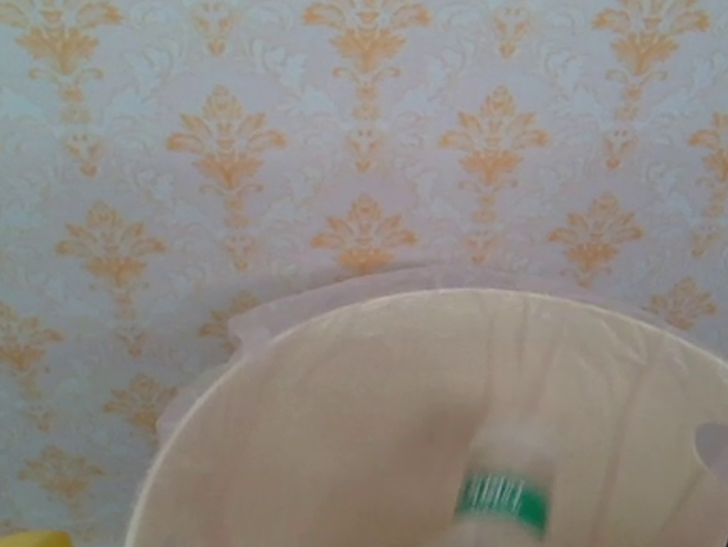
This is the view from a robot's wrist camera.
**Question:** Guess how far point [173, 524] is from the lens. Give it in meters.
**Answer:** 0.229

**Question:** How far is point [497, 158] from me, looking through this camera? Give it in meters.
**Answer:** 0.367

**Question:** Point [123, 264] vs point [374, 49]: is the first one nearer the camera? Answer yes or no.
**Answer:** No

**Question:** Depth-wise, point [49, 331] or point [403, 74]: which comes first?
**Answer:** point [403, 74]

**Question:** I need the actual distance from point [217, 123] to point [173, 524], not the on-screen one. Give it in meters.
**Answer:** 0.200

**Question:** Quick check: how far is point [497, 158] from point [49, 331]? Give it in meters.
**Answer:** 0.286

**Question:** Given 0.17 metres, is point [217, 123] nearer the camera than that? Answer yes or no.
**Answer:** No

